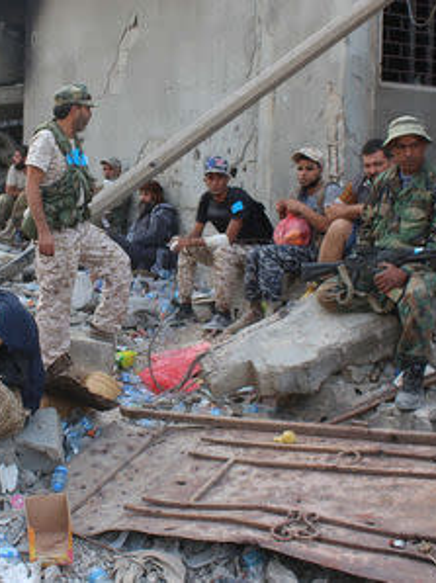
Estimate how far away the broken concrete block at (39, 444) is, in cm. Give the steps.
Edge pixels: (43, 407), (43, 473)
True span ≈ 33.3 cm
Span in the image = 473 − 407 = 66 px
Focal length ≈ 800 px
Distance from the camera = focal length × true span / span in the image = 800 × 33.3 / 66 = 403.6 cm
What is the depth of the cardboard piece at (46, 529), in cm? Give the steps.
Edge pixels: (44, 493), (52, 565)
True span ≈ 30.2 cm
Span in the image = √((52 − 44)² + (565 − 493)²) = 72 px
Distance from the camera = focal length × true span / span in the image = 800 × 30.2 / 72 = 335.6 cm
